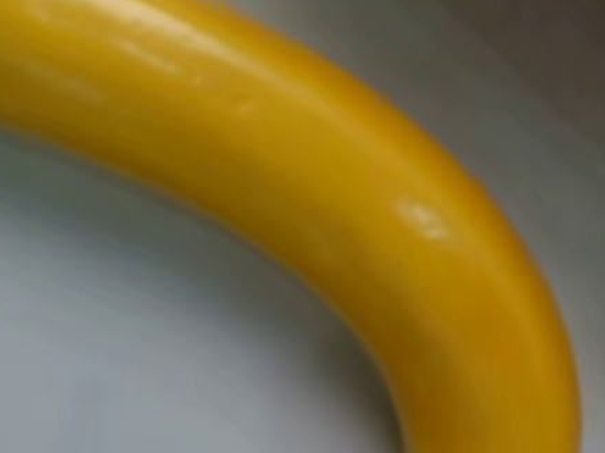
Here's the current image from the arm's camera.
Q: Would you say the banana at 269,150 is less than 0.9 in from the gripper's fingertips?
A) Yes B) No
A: B
